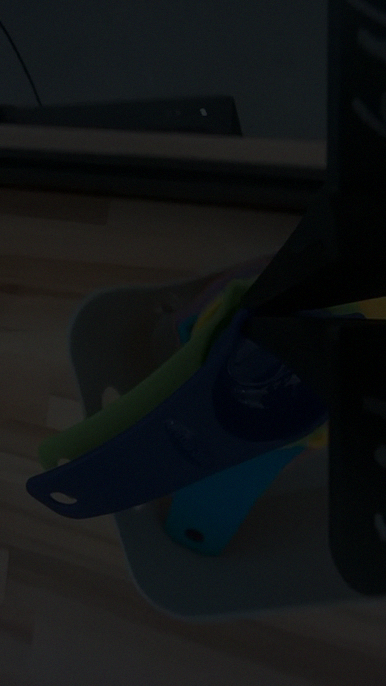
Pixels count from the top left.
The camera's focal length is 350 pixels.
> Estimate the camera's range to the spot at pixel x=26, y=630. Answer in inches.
10.1 in
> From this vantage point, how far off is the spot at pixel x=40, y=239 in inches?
10.1 in
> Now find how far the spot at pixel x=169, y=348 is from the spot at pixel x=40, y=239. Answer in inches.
5.1 in
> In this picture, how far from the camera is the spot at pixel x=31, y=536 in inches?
10.0 in
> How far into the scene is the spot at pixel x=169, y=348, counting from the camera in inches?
9.0 in
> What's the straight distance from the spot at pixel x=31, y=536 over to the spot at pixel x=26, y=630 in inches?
2.8 in
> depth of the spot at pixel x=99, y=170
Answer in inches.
8.5 in
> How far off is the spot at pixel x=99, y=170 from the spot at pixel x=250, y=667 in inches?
13.1 in
